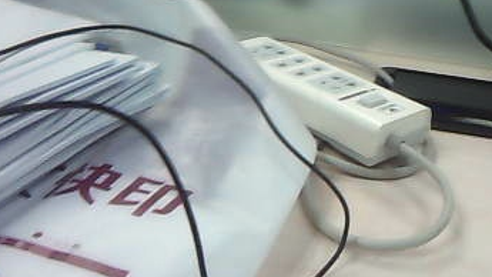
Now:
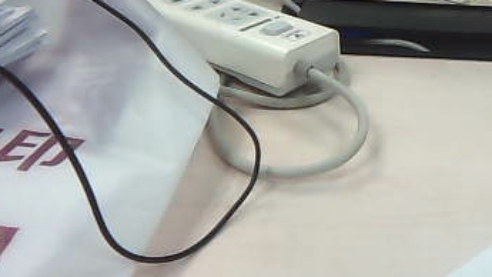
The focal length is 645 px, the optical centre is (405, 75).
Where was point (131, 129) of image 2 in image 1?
[235, 186]
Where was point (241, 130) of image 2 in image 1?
[333, 197]
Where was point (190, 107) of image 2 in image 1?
[288, 170]
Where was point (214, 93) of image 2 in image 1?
[311, 158]
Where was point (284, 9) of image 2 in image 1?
[378, 79]
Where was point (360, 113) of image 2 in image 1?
[446, 192]
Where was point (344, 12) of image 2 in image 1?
[435, 87]
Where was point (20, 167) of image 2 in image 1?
[135, 213]
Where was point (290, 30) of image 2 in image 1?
[385, 104]
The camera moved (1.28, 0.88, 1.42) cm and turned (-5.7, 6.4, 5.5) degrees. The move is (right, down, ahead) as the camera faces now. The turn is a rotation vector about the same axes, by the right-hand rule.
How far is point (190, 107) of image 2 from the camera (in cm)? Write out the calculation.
In image 1: (288, 170)
Lens distortion: small
With the camera's turn undone = (288, 170) rotated by (5.7, -6.4, -5.5) degrees = (220, 121)
Parallax in x = 220 - 190 = 30 px
Pixels from centre = 220 - 405 = -185 px
Depth = (focal length × move right - pixels from centre × move ahead) / parallax = (645 × 1.28 - (-185) × 1.42) / 30 = (825.6 - (-262.7)) / 30 = 1088.3 / 30 = 36.3 cm
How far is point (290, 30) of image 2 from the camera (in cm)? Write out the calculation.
In image 1: (385, 104)
Lens distortion: small
With the camera's turn undone = (385, 104) rotated by (5.7, -6.4, -5.5) degrees = (312, 45)
Parallax in x = 312 - 290 = 22 px
Pixels from centre = 312 - 405 = -93 px
Depth = (focal length × move right - pixels from centre × move ahead) / parallax = (645 × 1.28 - (-93) × 1.42) / 22 = (825.6 - (-132.06)) / 22 = 957.66 / 22 = 43.5 cm
